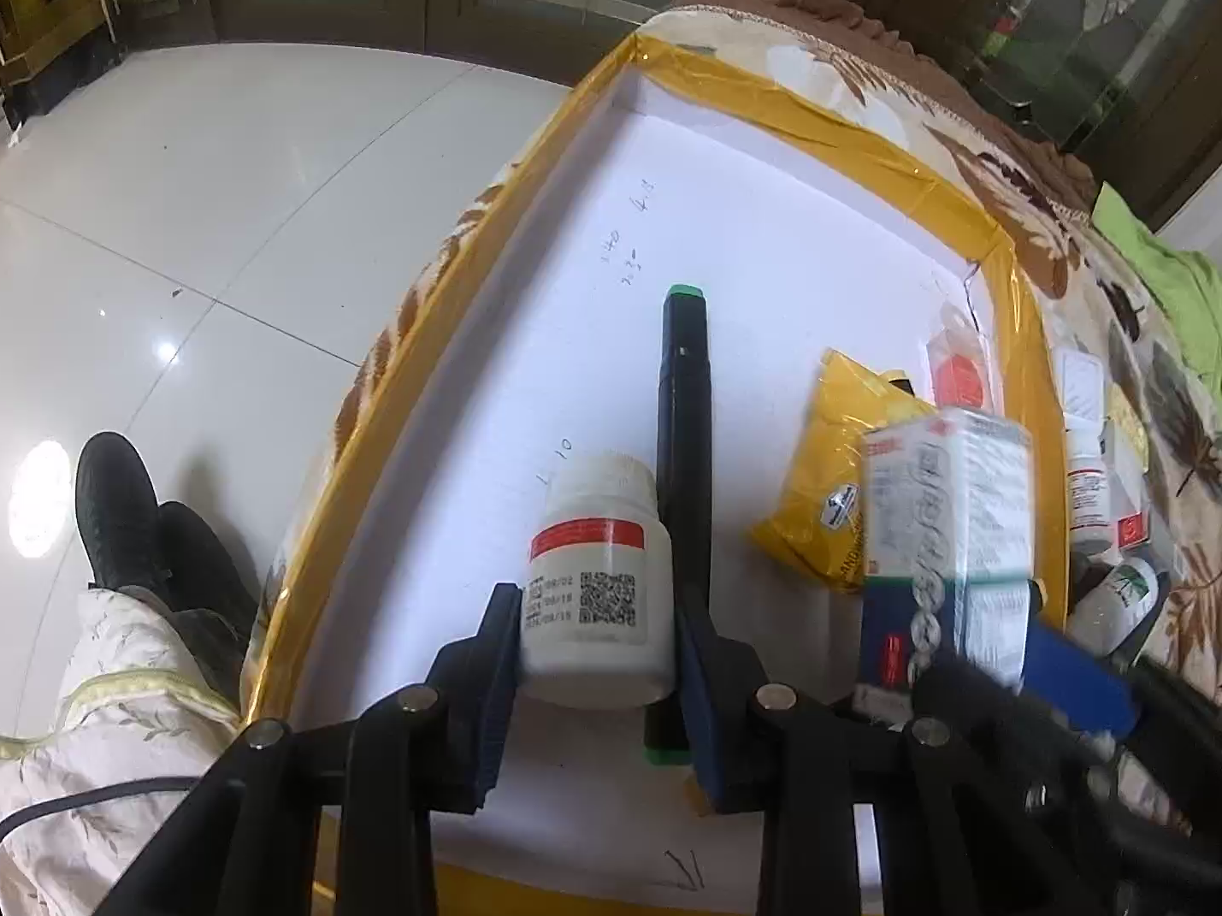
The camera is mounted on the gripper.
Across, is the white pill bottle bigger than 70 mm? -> no
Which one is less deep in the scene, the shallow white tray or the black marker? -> It looks like the black marker is nearer.
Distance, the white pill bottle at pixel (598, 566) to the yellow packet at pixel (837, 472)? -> I get 83 mm.
